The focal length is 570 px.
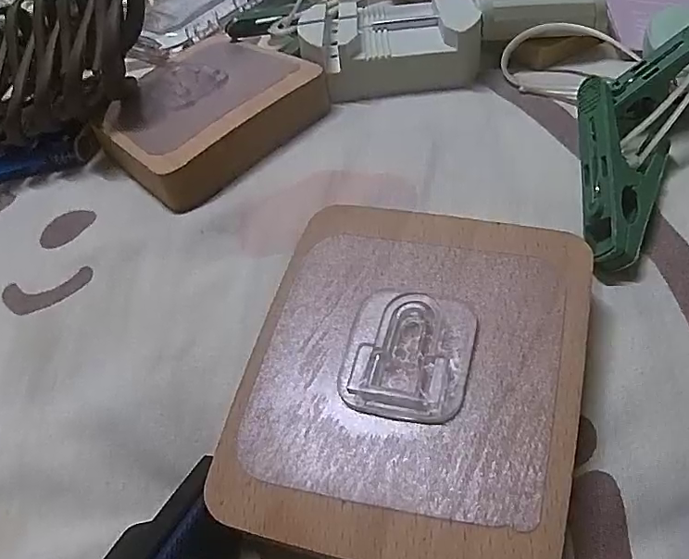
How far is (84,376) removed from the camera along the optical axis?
129 millimetres

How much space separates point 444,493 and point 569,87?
0.464 feet

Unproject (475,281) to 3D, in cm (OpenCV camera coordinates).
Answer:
(2.5, 0.0, 11.0)

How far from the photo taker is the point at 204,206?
0.522 feet

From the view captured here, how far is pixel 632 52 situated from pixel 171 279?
6.73 inches

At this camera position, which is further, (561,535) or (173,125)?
(173,125)

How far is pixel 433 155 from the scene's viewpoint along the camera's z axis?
0.511 feet

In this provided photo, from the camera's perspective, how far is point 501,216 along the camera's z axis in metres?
0.136

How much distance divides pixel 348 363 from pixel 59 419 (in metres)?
0.075

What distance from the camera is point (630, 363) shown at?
0.104 metres

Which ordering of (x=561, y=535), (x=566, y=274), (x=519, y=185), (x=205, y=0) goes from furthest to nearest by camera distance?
(x=205, y=0), (x=519, y=185), (x=566, y=274), (x=561, y=535)

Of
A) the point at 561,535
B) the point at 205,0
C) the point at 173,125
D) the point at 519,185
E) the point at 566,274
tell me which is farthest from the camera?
the point at 205,0

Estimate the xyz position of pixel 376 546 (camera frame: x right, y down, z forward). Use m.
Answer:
(0.003, 0.041, 0.082)

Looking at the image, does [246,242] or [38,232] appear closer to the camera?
[246,242]

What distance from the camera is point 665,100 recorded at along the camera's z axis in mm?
135

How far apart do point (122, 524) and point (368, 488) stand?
0.182ft

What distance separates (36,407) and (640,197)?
0.158m

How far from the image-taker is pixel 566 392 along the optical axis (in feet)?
0.299

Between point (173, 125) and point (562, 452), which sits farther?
point (173, 125)

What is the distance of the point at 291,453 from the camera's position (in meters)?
0.095

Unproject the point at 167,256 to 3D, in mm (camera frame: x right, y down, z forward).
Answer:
(-48, -6, 149)

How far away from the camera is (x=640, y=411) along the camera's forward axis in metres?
0.097
